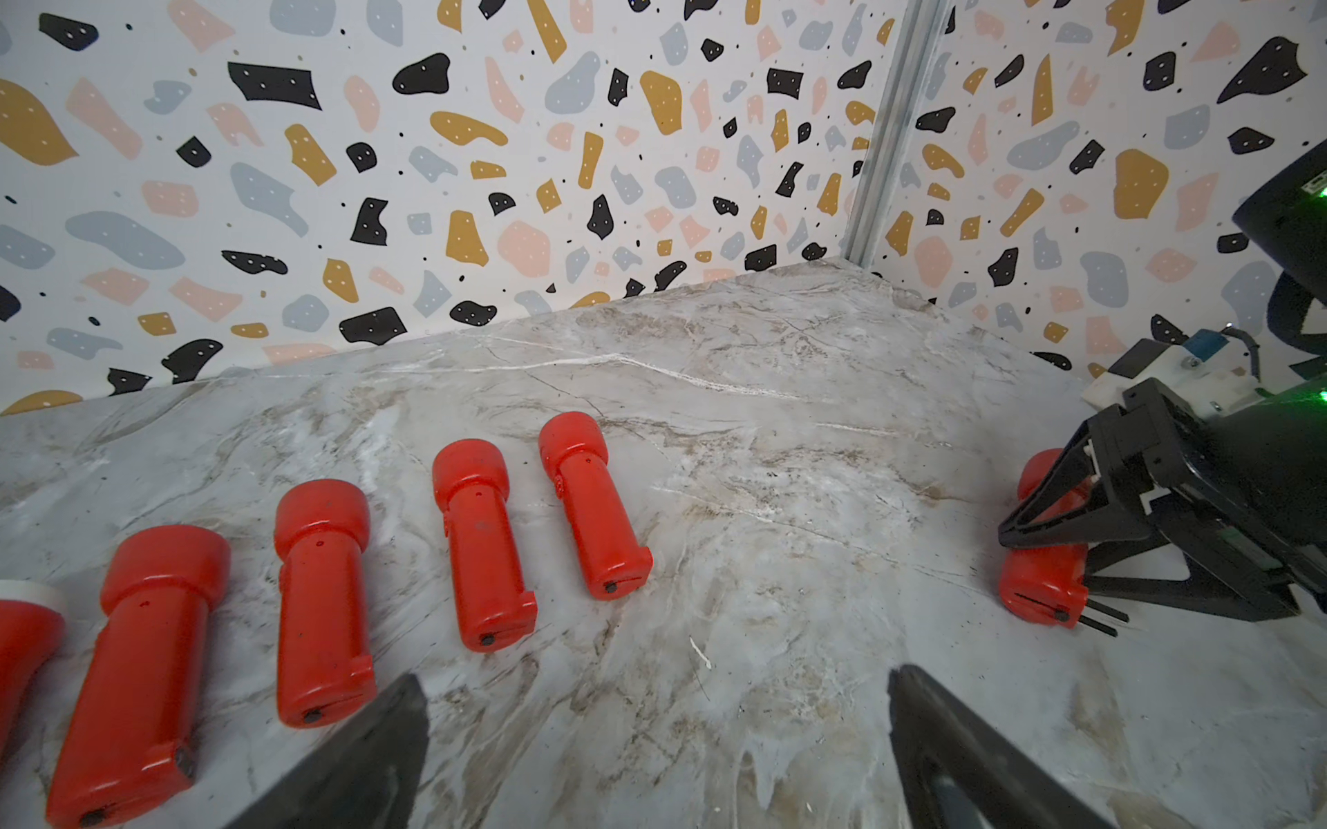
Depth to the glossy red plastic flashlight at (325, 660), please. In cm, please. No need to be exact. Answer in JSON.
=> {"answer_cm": 21}
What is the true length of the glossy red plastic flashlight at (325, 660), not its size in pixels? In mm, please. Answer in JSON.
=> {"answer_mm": 121}
